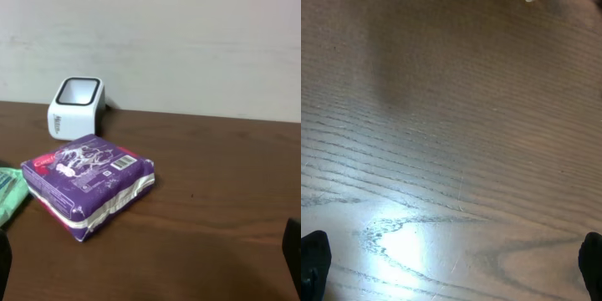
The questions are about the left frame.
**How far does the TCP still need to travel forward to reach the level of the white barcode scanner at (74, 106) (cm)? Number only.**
39.0

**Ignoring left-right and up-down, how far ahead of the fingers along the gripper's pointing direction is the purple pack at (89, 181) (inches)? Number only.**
7.5

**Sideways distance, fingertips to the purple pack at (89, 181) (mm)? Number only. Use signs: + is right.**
-58

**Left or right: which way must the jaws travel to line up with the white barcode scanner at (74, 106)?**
left

